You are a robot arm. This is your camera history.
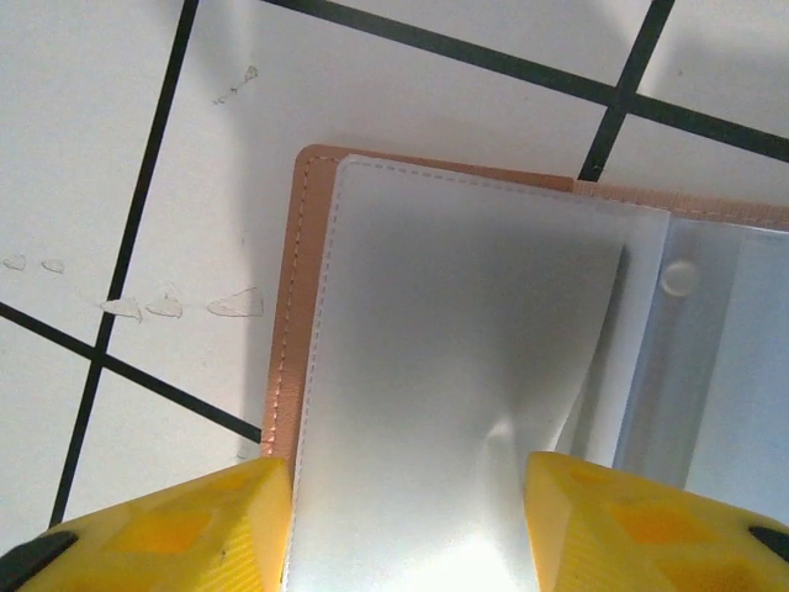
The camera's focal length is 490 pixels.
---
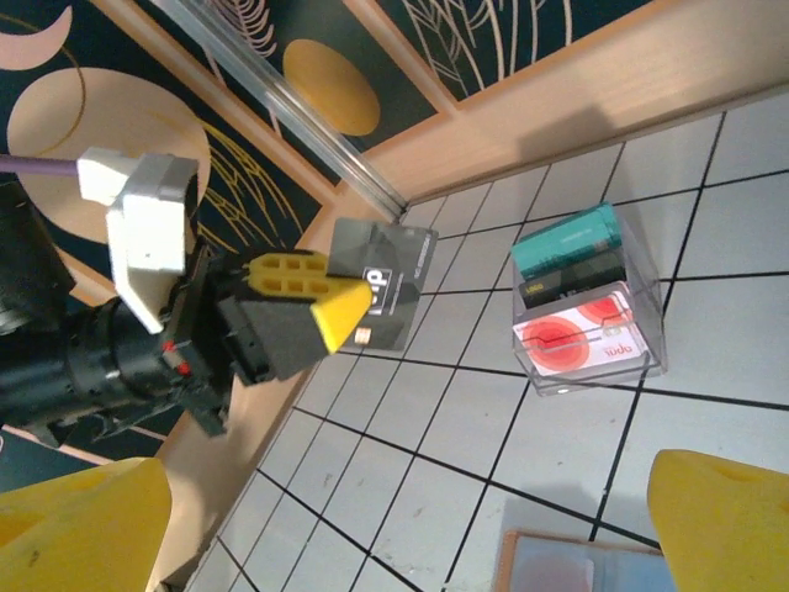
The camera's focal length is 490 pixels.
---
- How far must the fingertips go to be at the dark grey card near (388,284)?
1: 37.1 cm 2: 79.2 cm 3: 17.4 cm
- 3
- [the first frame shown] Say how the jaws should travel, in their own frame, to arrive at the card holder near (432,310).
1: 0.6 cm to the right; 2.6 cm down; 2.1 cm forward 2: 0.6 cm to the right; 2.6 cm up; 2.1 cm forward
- 2
